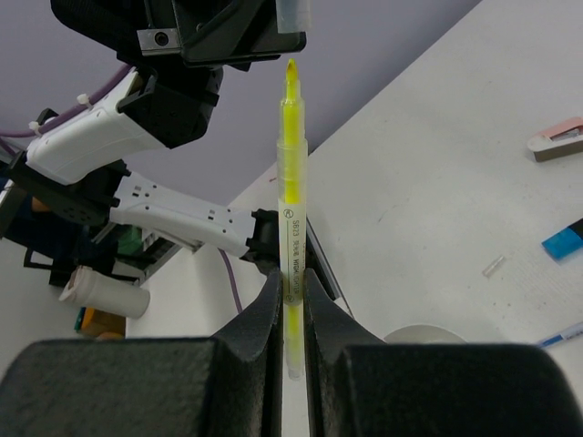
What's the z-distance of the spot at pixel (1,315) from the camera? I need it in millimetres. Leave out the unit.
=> 2113
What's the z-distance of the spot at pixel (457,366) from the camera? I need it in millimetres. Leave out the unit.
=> 33
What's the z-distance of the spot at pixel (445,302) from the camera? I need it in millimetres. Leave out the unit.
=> 472
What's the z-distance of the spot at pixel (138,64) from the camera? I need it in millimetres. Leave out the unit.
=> 263
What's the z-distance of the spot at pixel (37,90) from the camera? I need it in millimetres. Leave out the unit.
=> 604
